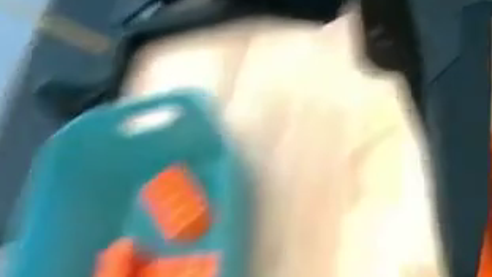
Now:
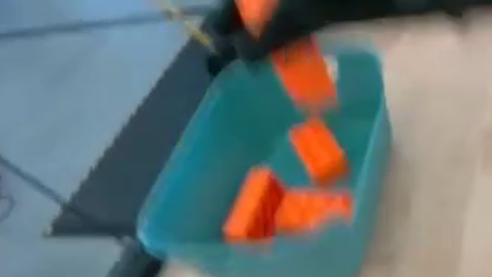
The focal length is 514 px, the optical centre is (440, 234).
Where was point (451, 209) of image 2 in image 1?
[323, 256]
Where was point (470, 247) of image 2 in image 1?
out of view
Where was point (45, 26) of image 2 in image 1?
out of view
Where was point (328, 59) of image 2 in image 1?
[161, 106]
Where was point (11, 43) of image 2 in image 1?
out of view
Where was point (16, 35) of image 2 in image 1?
out of view
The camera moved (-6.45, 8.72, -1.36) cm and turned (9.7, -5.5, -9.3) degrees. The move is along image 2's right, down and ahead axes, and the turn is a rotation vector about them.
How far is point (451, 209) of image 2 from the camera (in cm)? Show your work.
Same point in image 1: (323, 256)
Lens distortion: small
Corrected for the turn = (323, 256) rotated by (-9.7, 5.5, 9.3) degrees = (363, 328)
Parallax in y = 328 − 209 = 119 px
Pixels from centre = 328 − 234 = 94 px
Depth = (focal length × move down − pixels from centre × move ahead) ÷ parallax = (514 × 8.72 − 94 × (-1.36)) ÷ 119 = (4482.08 − (-127.84)) ÷ 119 = 4609.92 ÷ 119 = 38.7 cm
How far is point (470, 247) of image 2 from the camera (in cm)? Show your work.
Same point in image 1: out of view, so can't triangulate
Depth ≈ 36.5 cm
